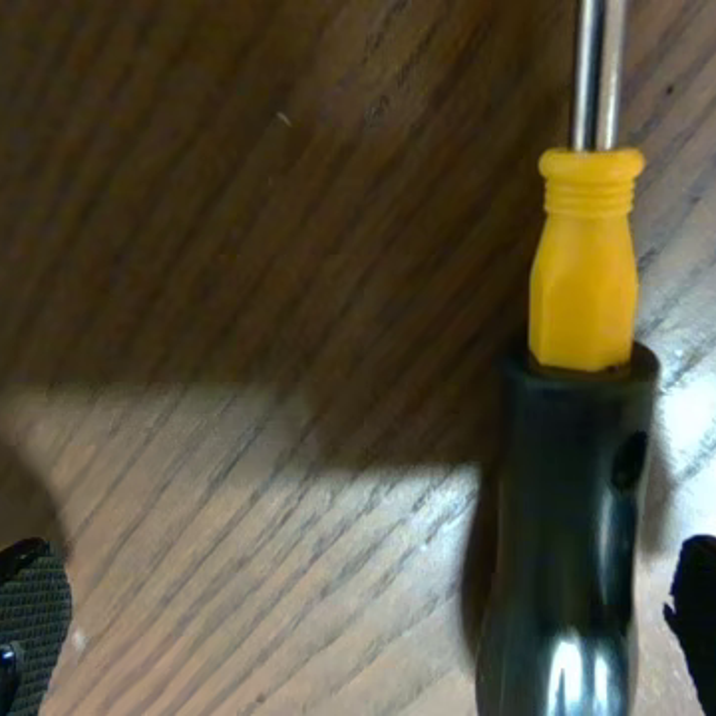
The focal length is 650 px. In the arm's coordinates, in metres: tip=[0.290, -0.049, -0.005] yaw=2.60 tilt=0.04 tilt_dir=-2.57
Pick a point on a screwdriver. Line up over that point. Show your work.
Screwdriver: pixel (555, 657)
Spot straight below the gripper: (356, 556)
Error right in the image ≈ 0.026 m
Error up in the image ≈ -0.001 m
Image right, in the arm's axes = (cos(yaw), sin(yaw)) = (cos(2.60), sin(2.60)) = (-0.857, 0.516)
Image up, in the arm's axes = (-sin(yaw), cos(yaw)) = (-0.516, -0.857)
Move = error right × image right + error up × image up = 0.026 × (-0.857, 0.516) + (-0.001) × (-0.516, -0.857) = (-0.022, 0.014) m
Goal = tip + move = (0.290, -0.049) + (-0.022, 0.014) = (0.268, -0.035) m
Distance to move = √((-0.022)² + 0.014²) = 0.026 m
Already lined up (within 0.02 m)? 0.026 ≥ 0.02, so no
